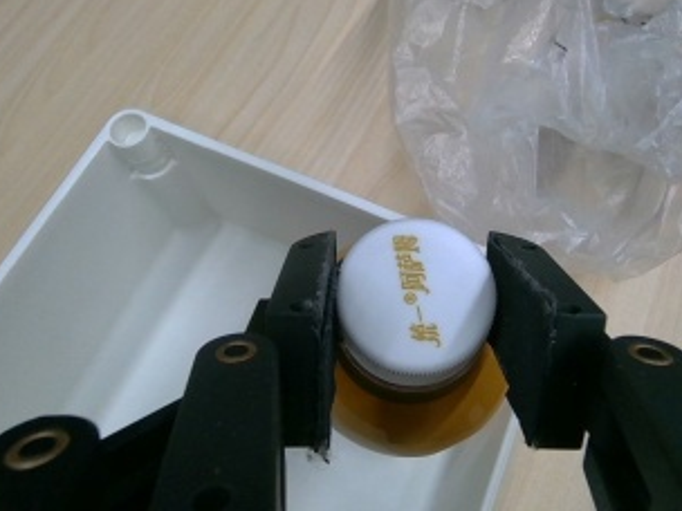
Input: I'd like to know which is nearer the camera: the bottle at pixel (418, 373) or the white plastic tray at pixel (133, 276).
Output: The bottle
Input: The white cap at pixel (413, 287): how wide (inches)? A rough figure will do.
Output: About 1 inch
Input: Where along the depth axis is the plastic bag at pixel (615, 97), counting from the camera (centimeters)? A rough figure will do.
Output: About 23 centimeters
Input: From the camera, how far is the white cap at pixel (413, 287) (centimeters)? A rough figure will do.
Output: About 9 centimeters
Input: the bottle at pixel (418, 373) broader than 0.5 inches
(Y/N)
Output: Y
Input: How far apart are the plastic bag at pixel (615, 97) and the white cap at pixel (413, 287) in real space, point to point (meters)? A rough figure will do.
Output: About 0.19 meters
